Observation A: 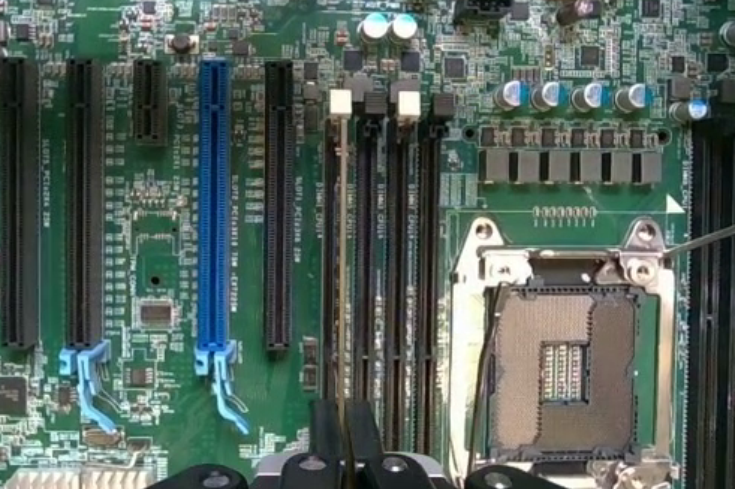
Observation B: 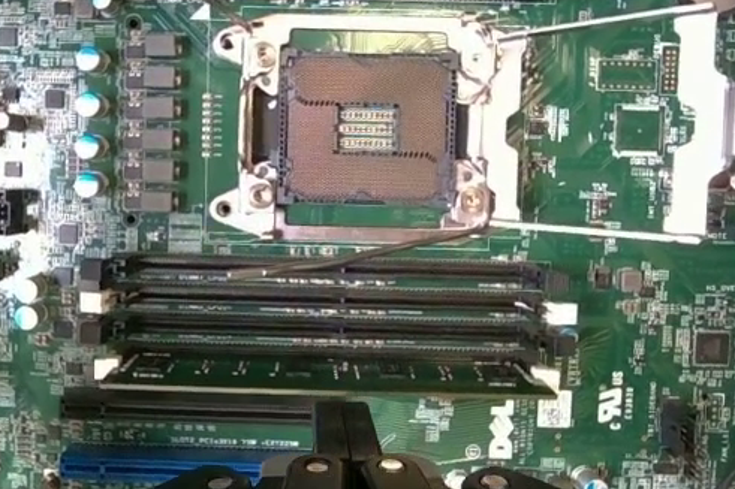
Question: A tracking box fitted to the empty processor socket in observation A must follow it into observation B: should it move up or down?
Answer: Up.

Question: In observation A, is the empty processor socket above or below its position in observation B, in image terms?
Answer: Below.

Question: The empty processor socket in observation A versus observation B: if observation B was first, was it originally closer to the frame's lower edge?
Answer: No.

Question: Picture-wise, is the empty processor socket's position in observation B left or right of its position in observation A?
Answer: Left.

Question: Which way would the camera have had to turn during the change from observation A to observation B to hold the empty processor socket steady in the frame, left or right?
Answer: Left.

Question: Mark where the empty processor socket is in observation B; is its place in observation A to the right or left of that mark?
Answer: Right.

